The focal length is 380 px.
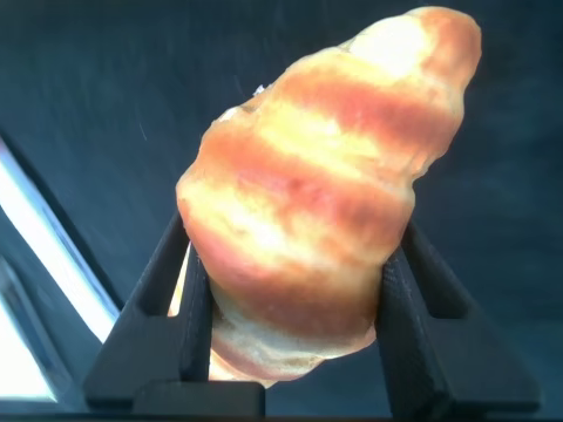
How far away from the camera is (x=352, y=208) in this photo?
8.3 cm

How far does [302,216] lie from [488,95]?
111 mm

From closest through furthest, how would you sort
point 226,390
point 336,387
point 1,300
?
point 226,390 → point 1,300 → point 336,387

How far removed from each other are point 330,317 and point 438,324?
2.3 cm

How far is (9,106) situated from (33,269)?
93mm

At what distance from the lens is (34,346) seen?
0.726ft

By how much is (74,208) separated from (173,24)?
0.335 ft

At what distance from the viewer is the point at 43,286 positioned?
0.211 metres

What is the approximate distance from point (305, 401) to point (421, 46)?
22.3 cm

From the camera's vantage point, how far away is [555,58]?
143mm

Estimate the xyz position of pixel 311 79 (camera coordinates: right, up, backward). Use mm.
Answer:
(7, 30, -88)

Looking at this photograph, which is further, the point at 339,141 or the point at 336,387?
the point at 336,387

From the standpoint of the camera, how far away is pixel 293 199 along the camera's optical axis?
83 mm

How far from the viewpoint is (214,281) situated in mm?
90

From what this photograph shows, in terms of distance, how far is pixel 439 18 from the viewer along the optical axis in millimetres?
91

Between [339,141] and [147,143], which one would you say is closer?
[339,141]

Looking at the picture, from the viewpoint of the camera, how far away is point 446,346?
0.074 meters

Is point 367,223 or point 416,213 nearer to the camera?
point 367,223

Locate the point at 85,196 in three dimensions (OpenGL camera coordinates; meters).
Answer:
(-0.096, 0.007, -0.180)

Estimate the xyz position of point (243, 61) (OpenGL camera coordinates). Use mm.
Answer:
(-15, 57, -146)

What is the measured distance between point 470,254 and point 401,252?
0.350ft

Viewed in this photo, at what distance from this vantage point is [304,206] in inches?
3.24

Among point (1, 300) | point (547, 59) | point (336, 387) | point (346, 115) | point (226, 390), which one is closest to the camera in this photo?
point (226, 390)
